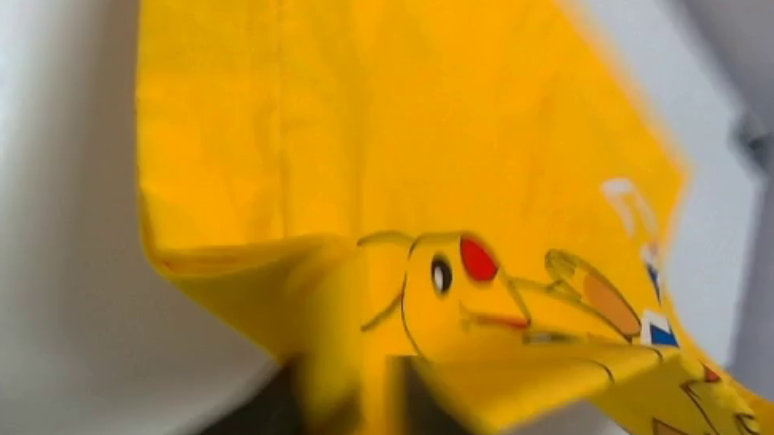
(1) How far do I shift left or right to line up with the yellow cloth located at (x=397, y=158) (centimeters)? Just the number. Use signs: + is right.
Solution: 1.6
(2) If the end effector travels 14 cm straight along where it's pointed, does it stop short of the yellow cloth located at (x=397, y=158)? (yes/no)
Solution: yes
